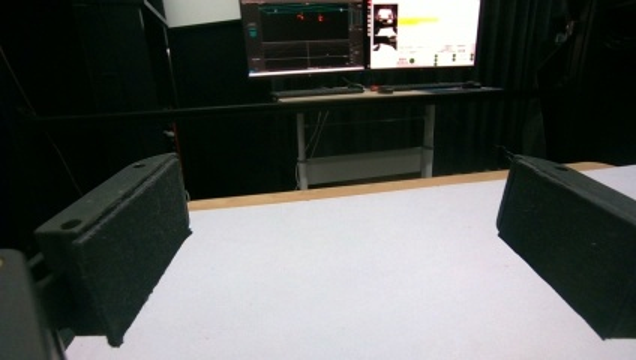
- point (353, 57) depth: 5.9 ft.
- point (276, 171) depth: 7.1 ft.
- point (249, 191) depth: 7.2 ft.
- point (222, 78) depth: 6.6 ft.
